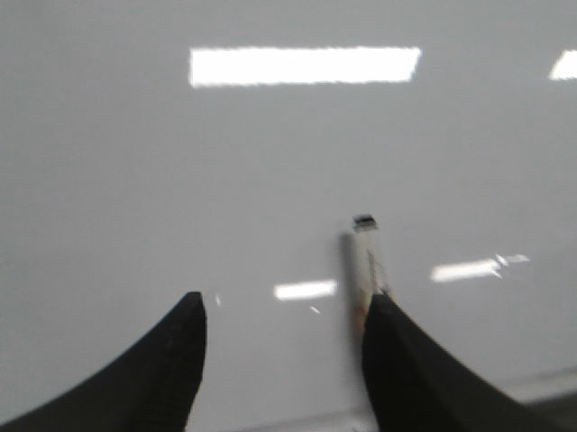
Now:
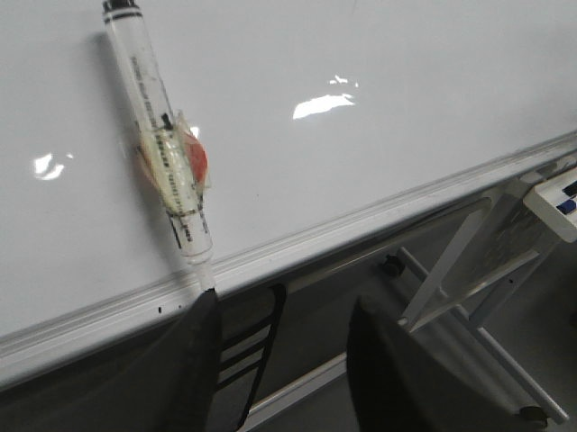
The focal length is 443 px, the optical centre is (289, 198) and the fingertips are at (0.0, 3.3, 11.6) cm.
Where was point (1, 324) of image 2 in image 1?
[272, 413]
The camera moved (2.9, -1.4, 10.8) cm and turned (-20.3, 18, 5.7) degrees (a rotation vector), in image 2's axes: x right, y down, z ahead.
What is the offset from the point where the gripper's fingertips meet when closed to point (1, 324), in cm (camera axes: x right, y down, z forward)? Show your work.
Match in image 1: (272, 413)
Lens distortion: small
Without the rotation = (272, 413) rotated by (20.3, -18, -5.7) degrees = (148, 254)
Disparity in x = 148 - 1 = 147 px
Pixels from centre = 148 - 289 = -141 px
Depth = (focal length · move right - pixels from centre · move ahead) / disparity = (443 · 2.9 - (-141) · 10.8) / 147 = (1284.7 - (-1522.8)) / 147 = 2807.5 / 147 = 19.1 cm
Right of the camera ≈ -12.3 cm
Down from the camera ≈ 5.4 cm
From the fingertips = (right, down, depth) - fingertips = (-12.3, 5.4, 19.1) - (0.0, 3.3, 11.6) = (-12.3, 2.1, 7.5) cm
Between the fingers? no
